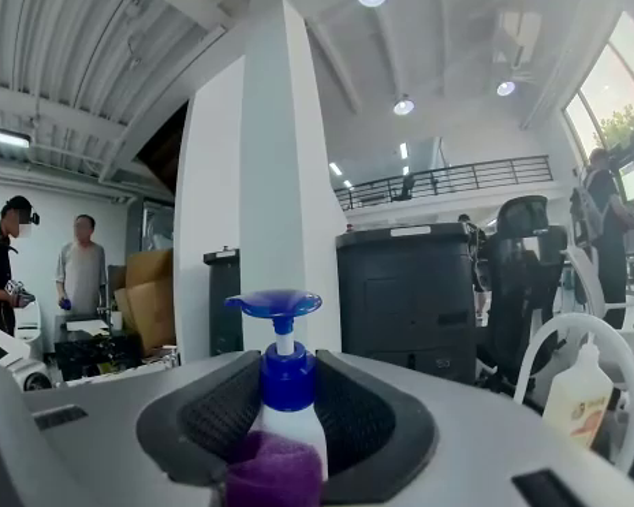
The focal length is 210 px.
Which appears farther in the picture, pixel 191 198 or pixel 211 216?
pixel 211 216

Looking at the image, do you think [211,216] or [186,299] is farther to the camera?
[211,216]

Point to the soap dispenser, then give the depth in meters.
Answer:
(287, 383), 0.096 meters

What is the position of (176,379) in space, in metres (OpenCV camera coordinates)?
(-0.053, 0.050, 0.062)

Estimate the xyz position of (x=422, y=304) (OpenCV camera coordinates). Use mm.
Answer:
(359, 169, 665)

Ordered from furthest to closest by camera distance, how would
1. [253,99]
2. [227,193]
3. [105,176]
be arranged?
[105,176], [227,193], [253,99]

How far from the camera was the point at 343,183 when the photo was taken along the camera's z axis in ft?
19.588

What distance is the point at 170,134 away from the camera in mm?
1683

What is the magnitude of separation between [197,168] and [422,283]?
4.787 ft

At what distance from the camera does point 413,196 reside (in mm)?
5236

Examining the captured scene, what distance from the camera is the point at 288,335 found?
0.102 meters

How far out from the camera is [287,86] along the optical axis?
52.3cm

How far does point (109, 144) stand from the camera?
1.623 m

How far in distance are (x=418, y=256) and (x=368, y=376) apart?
68.1cm

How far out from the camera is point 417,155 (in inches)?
206.97

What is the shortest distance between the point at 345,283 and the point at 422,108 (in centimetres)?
596.9

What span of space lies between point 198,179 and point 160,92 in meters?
0.915

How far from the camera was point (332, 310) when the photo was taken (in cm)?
62.1
